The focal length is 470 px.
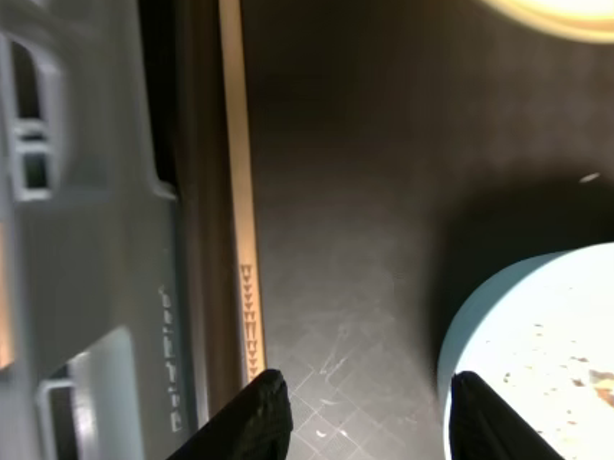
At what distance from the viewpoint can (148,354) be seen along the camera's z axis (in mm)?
146

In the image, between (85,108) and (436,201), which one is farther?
(436,201)

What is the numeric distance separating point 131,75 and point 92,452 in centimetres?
10.3

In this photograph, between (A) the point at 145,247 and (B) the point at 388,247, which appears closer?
(A) the point at 145,247

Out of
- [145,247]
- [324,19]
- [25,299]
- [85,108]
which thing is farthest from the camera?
[324,19]

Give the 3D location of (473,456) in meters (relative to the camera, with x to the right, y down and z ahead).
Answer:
(0.025, 0.034, 0.067)

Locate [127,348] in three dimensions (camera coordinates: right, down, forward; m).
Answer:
(-0.048, 0.032, 0.133)

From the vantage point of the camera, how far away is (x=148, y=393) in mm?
145

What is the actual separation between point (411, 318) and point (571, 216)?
8.1cm

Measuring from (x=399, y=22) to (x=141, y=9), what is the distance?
9.4 cm

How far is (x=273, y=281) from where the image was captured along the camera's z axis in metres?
0.186

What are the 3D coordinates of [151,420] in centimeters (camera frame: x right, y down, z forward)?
(-4.6, 5.7, 14.4)

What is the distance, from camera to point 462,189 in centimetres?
18.4

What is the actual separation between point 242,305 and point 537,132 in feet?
0.454

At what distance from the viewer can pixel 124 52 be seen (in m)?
0.139

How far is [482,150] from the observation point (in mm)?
183

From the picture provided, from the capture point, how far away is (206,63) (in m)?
0.175

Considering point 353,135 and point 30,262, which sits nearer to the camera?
point 30,262

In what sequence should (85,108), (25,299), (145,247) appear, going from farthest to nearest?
(145,247)
(85,108)
(25,299)

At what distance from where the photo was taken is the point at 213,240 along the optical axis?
7.08 inches

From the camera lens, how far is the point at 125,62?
139 millimetres

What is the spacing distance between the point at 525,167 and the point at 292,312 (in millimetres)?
112

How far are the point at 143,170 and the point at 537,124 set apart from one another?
5.91 inches
